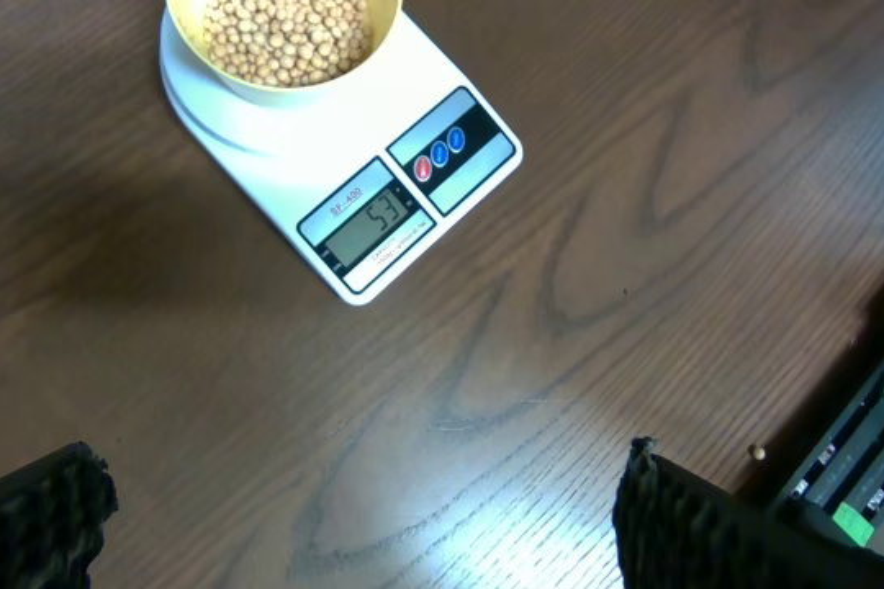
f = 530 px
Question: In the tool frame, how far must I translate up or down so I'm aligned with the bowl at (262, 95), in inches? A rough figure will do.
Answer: It's 2 in up.

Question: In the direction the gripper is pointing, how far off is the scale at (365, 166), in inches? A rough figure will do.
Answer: 10 in.

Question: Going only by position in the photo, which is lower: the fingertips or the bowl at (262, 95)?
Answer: The fingertips are lower in the photo.

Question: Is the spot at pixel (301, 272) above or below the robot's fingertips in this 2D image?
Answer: The spot at pixel (301, 272) appears above the robot's fingertips in the 2D image.

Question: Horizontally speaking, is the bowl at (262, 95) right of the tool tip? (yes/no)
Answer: No

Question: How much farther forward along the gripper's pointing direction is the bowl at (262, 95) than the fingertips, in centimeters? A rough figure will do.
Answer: I'd say 22 cm.

